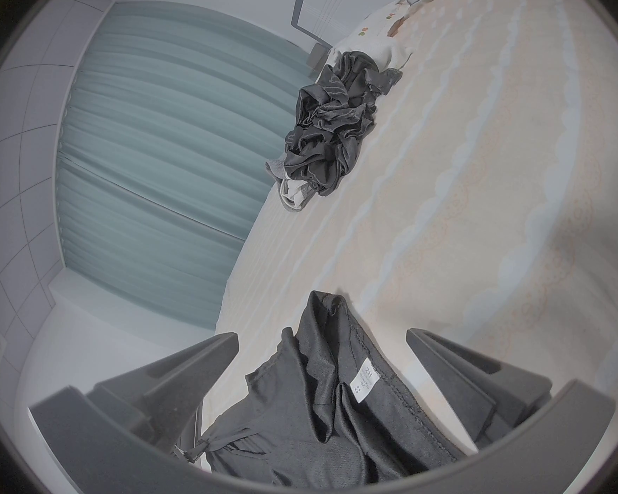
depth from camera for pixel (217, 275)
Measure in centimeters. 185.1 cm
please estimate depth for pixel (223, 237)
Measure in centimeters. 164.9 cm
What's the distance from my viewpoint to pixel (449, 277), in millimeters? 95 mm
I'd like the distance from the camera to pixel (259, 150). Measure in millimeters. 1329 mm
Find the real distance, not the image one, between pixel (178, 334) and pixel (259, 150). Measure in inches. 95.4 in
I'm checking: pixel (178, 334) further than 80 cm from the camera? Yes
